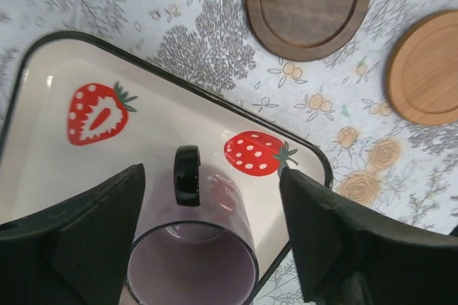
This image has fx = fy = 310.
Q: how far do the fingers have to go forward to get to the strawberry-print tray @ (105, 113)
[inches] Format: JSON
A: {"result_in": 3.6}
Q: Determine if the strawberry-print tray @ (105, 113) is positioned left of the end effector. Format: JSON
A: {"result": true}
Q: Should you shift left or right to be lined up with the purple mug @ (193, 267)? Format: JSON
A: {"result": "left"}
